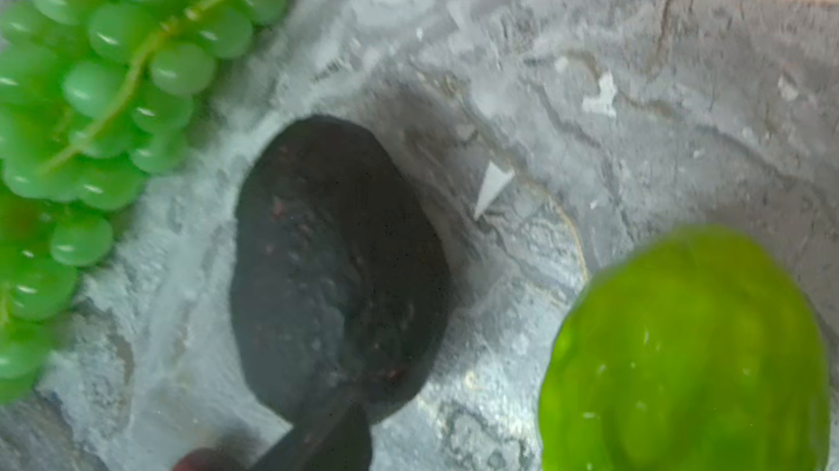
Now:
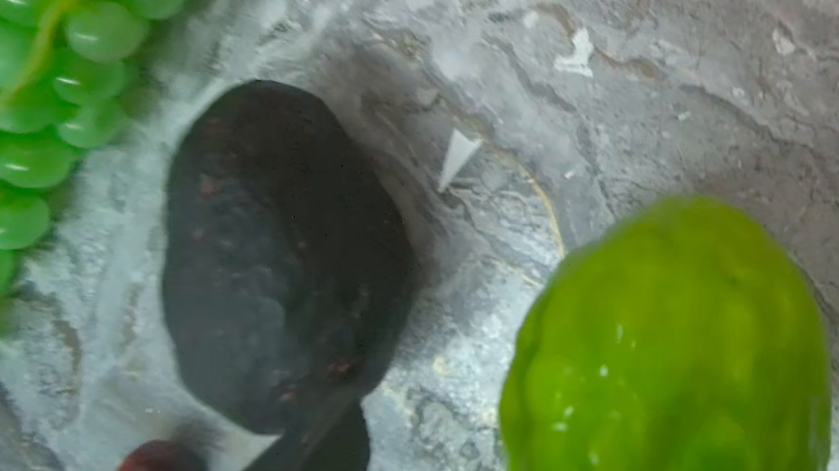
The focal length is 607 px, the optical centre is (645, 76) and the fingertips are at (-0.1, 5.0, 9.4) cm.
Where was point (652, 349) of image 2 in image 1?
[674, 351]
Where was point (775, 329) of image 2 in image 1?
[780, 337]
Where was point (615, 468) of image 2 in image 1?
[641, 450]
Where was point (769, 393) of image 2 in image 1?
[774, 390]
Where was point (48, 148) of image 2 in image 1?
[121, 172]
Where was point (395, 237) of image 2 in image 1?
[436, 258]
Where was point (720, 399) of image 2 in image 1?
[732, 393]
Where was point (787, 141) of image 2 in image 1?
[790, 177]
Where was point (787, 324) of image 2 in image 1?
[790, 333]
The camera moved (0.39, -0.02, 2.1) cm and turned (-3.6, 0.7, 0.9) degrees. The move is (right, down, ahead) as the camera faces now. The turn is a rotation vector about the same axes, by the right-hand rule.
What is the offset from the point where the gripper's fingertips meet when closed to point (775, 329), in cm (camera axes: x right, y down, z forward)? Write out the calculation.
In image 1: (780, 337)
Lens distortion: small
With the camera's turn undone = (780, 337) rotated by (3.6, -0.7, -0.9) degrees = (773, 290)
Parallax in y = 290 - 329 = -39 px
Pixels from centre = 290 - 76 = 214 px
Depth = (focal length × move down - pixels from centre × move ahead) / parallax = (607 × (-0.02) - 214 × 2.1) / (-39) = (-12.14 - 449.4) / (-39) = -461.54 / (-39) = 11.8 cm
Right of the camera ≈ 2.5 cm
Down from the camera ≈ 4.6 cm
Offset = (right, down, depth) - fingertips = (2.5, 4.6, 11.8) - (-0.1, 5.0, 9.4) = (2.6, -0.4, 2.4) cm
Between the fingers? no
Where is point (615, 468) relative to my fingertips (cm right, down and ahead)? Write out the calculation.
In image 1: (641, 450)
Lens distortion: small
With the camera's turn undone = (641, 450) rotated by (3.6, -0.7, -0.9) degrees = (639, 399)
Parallax in y = 399 - 468 = -69 px
Pixels from centre = 399 - 76 = 323 px
Depth = (focal length × move down - pixels from centre × move ahead) / parallax = (607 × (-0.02) - 323 × 2.1) / (-69) = (-12.14 - 678.3) / (-69) = -690.44 / (-69) = 10.0 cm
Right of the camera ≈ -0.5 cm
Down from the camera ≈ 6.1 cm
Offset = (right, down, depth) - fingertips = (-0.5, 6.1, 10.0) - (-0.1, 5.0, 9.4) = (-0.4, 1.1, 0.6) cm
Between the fingers? maybe
